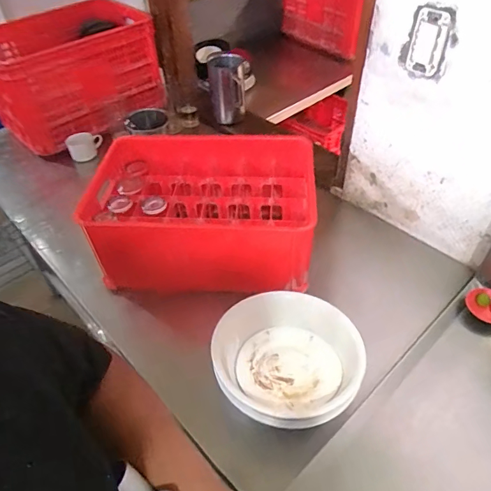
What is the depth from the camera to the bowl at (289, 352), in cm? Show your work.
Edges: (211, 360), (366, 360)
Physical span parallel to the image plane ≈ 28.3 cm
Apparent span = 366 - 211 = 155 px
Focal length ≈ 420 px
Depth = focal length * physical span / apparent span = 420 * 28.3 / 155 = 76.7 cm
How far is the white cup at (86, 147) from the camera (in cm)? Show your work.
Edges: (64, 143), (102, 143)
Physical span parallel to the image plane ≈ 12.6 cm
Apparent span = 102 - 64 = 38 px
Depth = focal length * physical span / apparent span = 420 * 12.6 / 38 = 139.3 cm
